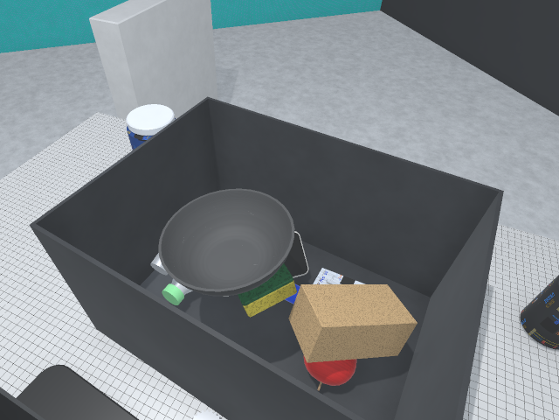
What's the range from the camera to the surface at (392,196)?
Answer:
The surface at (392,196) sits about 48.9 centimeters away.
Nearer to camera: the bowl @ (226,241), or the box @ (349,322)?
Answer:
The box, it seems.
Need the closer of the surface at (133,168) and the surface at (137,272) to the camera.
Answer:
The nearer one is the surface at (133,168).
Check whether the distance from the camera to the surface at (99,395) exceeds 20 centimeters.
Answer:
Yes
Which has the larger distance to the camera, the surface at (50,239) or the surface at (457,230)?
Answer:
The surface at (457,230) sits farther back.
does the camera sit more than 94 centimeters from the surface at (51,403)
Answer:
No
